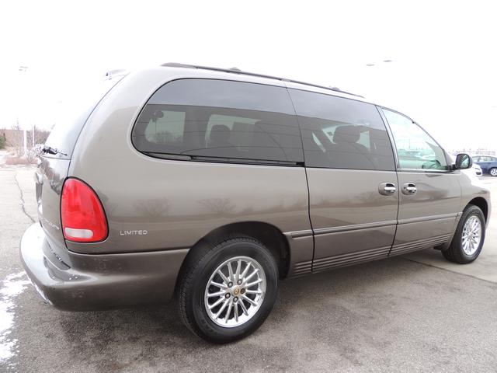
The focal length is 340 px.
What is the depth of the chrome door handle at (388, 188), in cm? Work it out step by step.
Endpoints: (378, 188), (396, 188)
Real span ≈ 14.7 cm
Span in the image = 396 − 378 = 18 px
Distance = focal length × real span ÷ span in the image = 340 × 14.7 ÷ 18 = 277.7 cm
